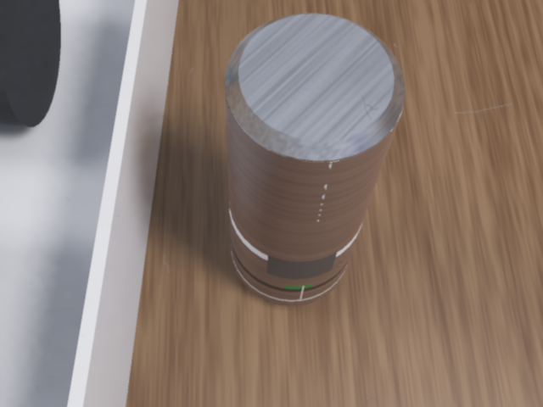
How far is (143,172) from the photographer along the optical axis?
0.995 ft

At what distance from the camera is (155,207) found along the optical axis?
330mm

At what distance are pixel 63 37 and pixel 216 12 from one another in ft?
0.272

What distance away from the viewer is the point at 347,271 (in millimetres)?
318

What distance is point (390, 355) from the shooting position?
302 millimetres

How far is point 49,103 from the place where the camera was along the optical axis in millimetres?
345

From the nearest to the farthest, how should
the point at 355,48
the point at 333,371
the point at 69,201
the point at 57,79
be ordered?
the point at 355,48
the point at 333,371
the point at 69,201
the point at 57,79

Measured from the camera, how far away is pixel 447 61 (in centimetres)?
37.5

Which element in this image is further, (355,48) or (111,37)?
(111,37)

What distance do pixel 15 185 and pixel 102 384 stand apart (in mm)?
129

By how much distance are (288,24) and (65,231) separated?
16.2 cm

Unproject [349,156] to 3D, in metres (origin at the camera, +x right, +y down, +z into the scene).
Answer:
(0.022, -0.013, 0.194)

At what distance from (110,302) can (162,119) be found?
0.127 m

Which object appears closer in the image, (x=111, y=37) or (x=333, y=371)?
(x=333, y=371)

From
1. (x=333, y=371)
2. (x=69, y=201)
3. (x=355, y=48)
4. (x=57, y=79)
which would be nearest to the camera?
(x=355, y=48)

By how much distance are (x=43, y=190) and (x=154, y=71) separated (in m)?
0.077

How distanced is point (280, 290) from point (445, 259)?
84mm

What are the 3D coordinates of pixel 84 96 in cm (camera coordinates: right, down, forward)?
(-9.4, -5.4, 35.3)

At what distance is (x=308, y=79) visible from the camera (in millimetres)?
201

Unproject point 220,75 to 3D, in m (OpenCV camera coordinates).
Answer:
(-0.027, -0.067, 0.365)

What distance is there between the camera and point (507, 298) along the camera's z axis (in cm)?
31.6

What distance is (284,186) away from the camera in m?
0.210
